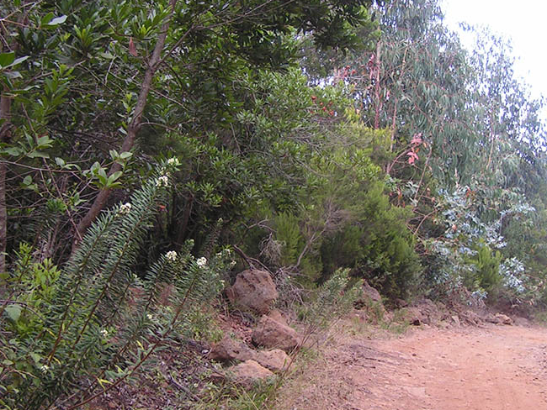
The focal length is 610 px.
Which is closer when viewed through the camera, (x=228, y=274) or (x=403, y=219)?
(x=228, y=274)

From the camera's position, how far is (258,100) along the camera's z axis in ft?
25.6

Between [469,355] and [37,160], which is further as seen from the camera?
[469,355]

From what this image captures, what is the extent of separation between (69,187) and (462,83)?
1737cm

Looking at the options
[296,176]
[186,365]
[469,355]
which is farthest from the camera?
[469,355]

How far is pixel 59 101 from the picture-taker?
3.30 meters

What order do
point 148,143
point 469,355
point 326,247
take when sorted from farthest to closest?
point 326,247, point 469,355, point 148,143

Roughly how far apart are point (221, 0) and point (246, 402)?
10.9ft

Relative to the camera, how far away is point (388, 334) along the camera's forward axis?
37.1ft

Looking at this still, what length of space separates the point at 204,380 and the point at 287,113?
399cm

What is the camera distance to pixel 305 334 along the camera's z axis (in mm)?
7113

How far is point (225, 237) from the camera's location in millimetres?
8472

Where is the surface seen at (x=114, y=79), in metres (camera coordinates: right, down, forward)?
(-1.19, -0.95, 4.67)

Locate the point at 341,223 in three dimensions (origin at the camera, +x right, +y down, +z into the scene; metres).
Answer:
(1.34, 0.35, 11.97)

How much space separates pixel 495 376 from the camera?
815 cm

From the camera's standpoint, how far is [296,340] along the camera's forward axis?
23.2ft

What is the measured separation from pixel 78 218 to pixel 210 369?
5.42ft

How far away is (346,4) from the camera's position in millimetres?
5420

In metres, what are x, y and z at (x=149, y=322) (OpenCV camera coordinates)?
(-0.61, 0.58, 3.09)

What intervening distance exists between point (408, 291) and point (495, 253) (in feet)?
20.9

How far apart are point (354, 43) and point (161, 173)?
9.85ft

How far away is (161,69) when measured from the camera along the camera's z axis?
5.40 metres

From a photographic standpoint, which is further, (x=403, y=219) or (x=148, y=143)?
(x=403, y=219)
